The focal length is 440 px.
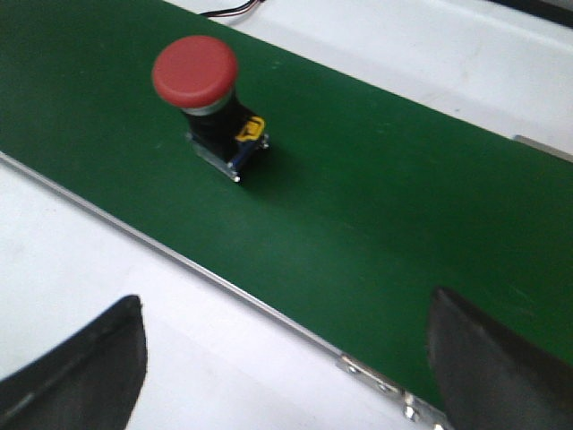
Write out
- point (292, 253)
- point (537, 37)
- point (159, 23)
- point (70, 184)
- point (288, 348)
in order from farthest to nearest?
point (537, 37) > point (159, 23) > point (288, 348) > point (70, 184) > point (292, 253)

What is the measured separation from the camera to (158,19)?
304 mm

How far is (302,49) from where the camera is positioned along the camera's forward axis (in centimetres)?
37.0

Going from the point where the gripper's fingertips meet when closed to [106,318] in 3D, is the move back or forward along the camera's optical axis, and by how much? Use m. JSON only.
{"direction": "back", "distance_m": 0.019}

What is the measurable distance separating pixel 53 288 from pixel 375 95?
25.2cm

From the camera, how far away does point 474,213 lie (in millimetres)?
235

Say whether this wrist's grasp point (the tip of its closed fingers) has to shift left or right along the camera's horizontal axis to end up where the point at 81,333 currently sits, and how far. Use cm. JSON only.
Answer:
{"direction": "left", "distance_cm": 4.4}

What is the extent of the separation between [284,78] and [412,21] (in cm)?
16.3

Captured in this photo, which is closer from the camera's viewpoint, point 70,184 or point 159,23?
point 70,184

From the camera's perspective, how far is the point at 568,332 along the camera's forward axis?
209 mm

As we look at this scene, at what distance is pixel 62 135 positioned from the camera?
0.274 meters

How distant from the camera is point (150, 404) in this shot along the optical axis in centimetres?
27.5

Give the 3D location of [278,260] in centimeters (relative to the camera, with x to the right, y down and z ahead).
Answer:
(-0.2, 2.9, 23.2)

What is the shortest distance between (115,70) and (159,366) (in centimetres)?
19.3

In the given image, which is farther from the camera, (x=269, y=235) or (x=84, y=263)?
(x=84, y=263)

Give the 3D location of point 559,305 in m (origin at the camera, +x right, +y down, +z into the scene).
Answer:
(0.133, 0.048, 0.214)

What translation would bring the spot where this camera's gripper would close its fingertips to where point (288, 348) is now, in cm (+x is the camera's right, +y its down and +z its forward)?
(0.0, 6.0, 16.4)

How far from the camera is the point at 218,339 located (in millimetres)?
286

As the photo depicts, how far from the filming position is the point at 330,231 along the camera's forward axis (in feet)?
0.776

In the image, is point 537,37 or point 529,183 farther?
point 537,37

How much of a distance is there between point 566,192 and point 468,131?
0.059 metres

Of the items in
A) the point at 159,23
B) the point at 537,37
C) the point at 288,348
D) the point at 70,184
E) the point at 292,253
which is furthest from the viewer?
the point at 537,37

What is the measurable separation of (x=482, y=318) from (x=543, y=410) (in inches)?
1.14

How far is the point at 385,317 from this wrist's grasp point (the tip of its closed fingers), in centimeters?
11.4

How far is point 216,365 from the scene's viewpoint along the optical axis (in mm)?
280

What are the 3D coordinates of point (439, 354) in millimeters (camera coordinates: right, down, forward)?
(38, 36, 107)
